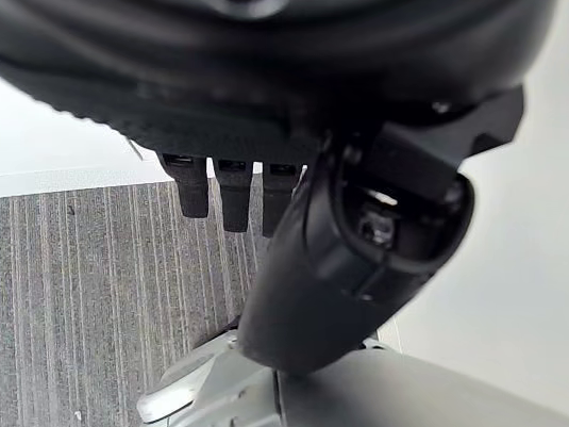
Q1. From the camera's point of view, is point [324, 382] or point [3, 91] farther away?
A1. Point [3, 91].

Q2. What is the depth value of point [127, 290]? Measure in millimetres.
A2. 528 millimeters.

Q3. Estimate the camera's range to point [90, 196]. Measure in millimetres.
A3. 556 millimeters.

Q4. Along the viewing direction, how far away is point [335, 398]? Measure in millimetres.
A4. 78 millimeters.

Q5. Where along the depth axis is point [240, 256], counting from the camera? Measure in millimetres.
A5. 563 millimeters.

Q6. So how far is point [324, 382] from point [335, 398]? Measure in millimetres.
A6. 7 millimeters.

Q7. please estimate depth for point [565, 161]
Measure in millimetres.
A7. 237 millimeters.

Q8. What's the length of the vector from point [3, 91] to point [90, 196]? Measure in millimetres.
A8. 204 millimeters.

